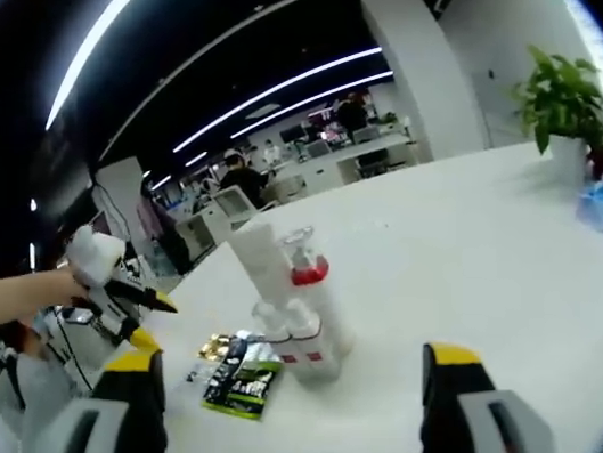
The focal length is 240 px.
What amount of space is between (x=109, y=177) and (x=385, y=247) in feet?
16.692

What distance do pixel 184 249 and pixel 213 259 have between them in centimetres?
279.1

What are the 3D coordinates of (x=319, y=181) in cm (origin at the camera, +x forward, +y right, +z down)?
(246.5, 19.1, -46.5)

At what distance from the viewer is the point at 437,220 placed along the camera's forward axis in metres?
0.481

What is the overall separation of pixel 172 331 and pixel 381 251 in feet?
1.675

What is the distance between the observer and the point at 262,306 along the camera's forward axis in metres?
0.227

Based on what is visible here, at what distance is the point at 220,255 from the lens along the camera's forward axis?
88.1 cm

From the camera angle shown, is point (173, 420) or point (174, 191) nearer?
point (173, 420)

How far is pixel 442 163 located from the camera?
2.885 feet

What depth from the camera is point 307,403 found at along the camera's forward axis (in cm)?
21.6

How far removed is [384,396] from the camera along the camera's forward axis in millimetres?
190

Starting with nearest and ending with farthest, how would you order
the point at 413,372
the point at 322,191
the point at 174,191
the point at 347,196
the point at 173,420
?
1. the point at 413,372
2. the point at 173,420
3. the point at 347,196
4. the point at 322,191
5. the point at 174,191

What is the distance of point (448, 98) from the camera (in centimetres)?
199.0

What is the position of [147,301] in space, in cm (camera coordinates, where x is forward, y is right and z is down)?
(30.6, -24.2, 11.5)

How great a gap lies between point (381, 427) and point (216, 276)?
0.633 m

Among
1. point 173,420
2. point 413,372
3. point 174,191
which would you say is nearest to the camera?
point 413,372

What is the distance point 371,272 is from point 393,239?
11.9 cm

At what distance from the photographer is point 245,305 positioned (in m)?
0.472

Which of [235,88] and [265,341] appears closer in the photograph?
[265,341]

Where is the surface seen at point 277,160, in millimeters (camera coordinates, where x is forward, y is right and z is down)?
(4885, -494, -1397)

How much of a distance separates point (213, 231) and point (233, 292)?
274.0cm

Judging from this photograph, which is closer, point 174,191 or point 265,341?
point 265,341

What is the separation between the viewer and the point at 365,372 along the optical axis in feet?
0.755
